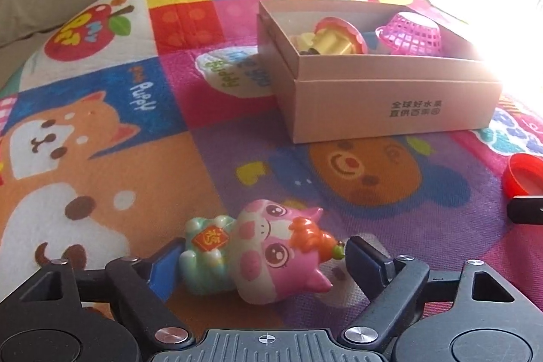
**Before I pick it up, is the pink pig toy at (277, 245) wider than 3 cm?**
yep

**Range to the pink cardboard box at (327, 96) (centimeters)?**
21.6 cm

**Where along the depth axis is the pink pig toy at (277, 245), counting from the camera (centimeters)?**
12.2 cm

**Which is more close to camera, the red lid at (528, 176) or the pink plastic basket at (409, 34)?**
the red lid

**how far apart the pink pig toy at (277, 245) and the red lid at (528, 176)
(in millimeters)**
239 mm

